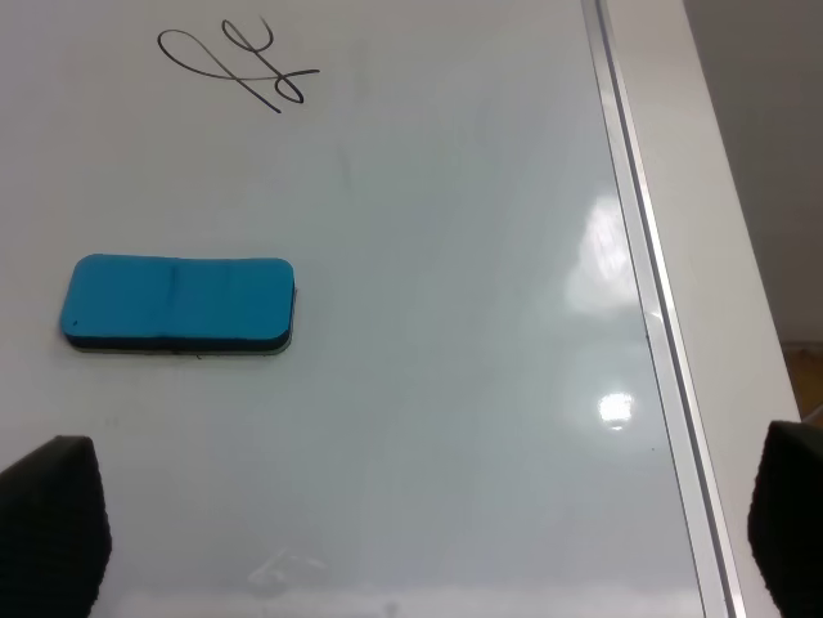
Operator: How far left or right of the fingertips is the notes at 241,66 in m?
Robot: Left: 0.112 metres
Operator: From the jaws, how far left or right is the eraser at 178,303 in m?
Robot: Left: 0.116 metres
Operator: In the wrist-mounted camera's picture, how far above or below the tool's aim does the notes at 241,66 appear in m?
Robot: Up: 0.029 metres
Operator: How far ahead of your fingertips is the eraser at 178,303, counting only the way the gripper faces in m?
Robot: ~0.252 metres
